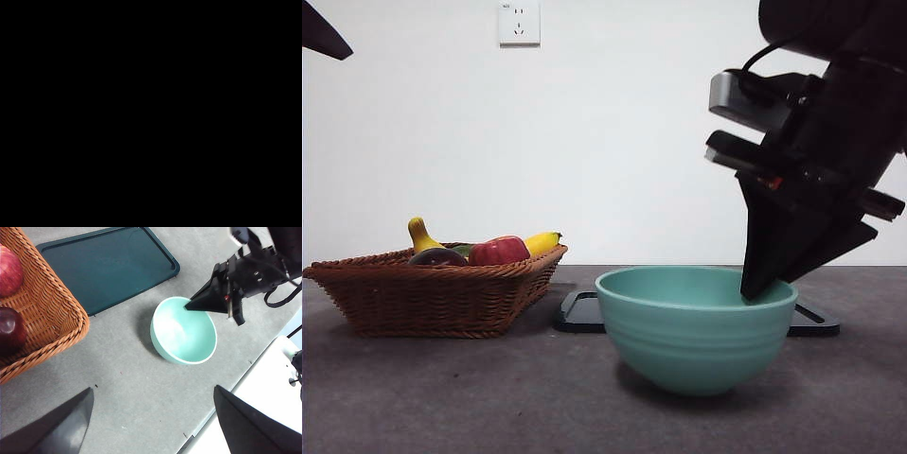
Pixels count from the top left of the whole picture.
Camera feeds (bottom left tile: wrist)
1. From the wrist camera view, is the wicker basket located at (52, 307) on the gripper's left side? Return JSON.
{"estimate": true}
2. In this picture, the dark teal tray located at (108, 265) is left of the gripper or right? Return JSON.
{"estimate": "left"}
3. Is the plum located at (9, 329) beyond where the jaws end up after a 10 centimetres advance along their pointing direction? Return JSON.
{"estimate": true}
4. If the gripper moves 60 centimetres in the direction it points, is it still short of the bowl located at (181, 333), or not? Return JSON.
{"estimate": false}
5. What is the distance that the fingertips are from the red apple located at (7, 274), in centimetres? Return JSON.
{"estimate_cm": 27.4}
6. To grab the bowl located at (181, 333), do I steer left or right? Return JSON.
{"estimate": "right"}
